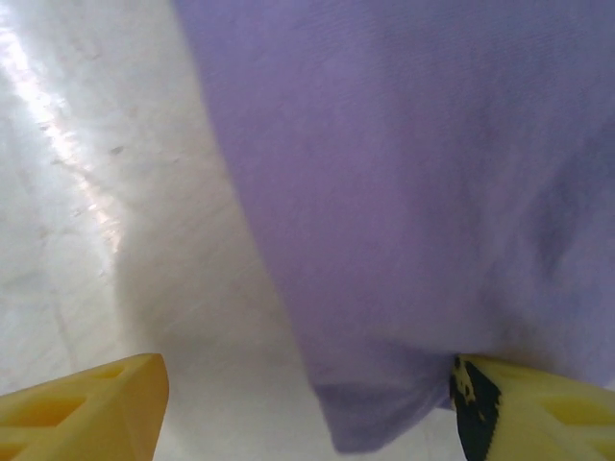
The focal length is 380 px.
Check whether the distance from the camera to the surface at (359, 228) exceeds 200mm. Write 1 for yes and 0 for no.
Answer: 0
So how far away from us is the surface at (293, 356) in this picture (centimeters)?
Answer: 10.6cm
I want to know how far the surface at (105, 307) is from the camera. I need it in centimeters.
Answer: 9.8cm
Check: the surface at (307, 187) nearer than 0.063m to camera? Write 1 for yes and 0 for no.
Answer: 0
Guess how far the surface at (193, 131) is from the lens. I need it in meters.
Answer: 0.085m
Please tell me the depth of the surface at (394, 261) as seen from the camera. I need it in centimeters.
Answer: 9.9cm
